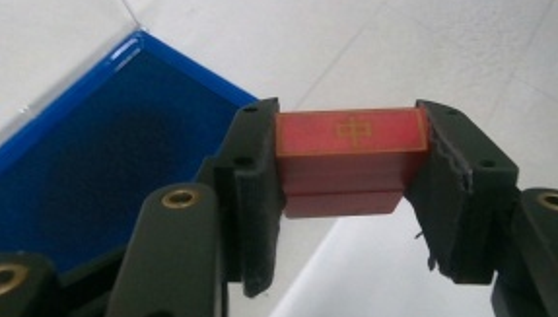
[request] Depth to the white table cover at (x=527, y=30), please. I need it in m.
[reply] 0.27
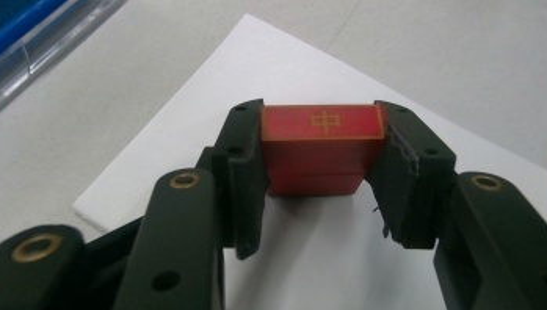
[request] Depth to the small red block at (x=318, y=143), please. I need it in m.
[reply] 0.08
